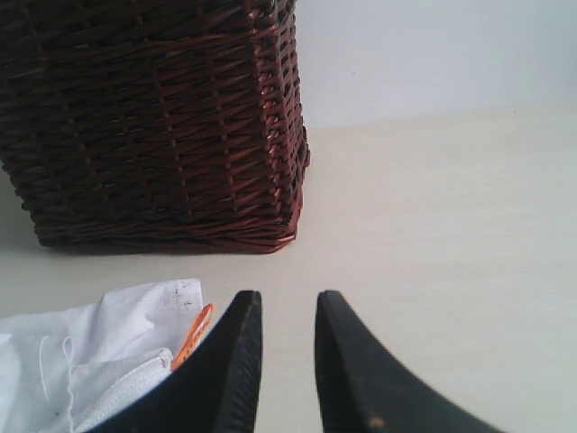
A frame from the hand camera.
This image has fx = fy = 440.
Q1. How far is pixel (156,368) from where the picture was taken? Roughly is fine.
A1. 30 centimetres

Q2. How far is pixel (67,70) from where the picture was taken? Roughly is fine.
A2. 34 centimetres

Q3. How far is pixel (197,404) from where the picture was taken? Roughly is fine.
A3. 7 centimetres

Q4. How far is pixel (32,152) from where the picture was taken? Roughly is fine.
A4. 39 centimetres

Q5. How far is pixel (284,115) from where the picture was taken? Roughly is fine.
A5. 37 centimetres

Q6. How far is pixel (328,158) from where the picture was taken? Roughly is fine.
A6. 57 centimetres

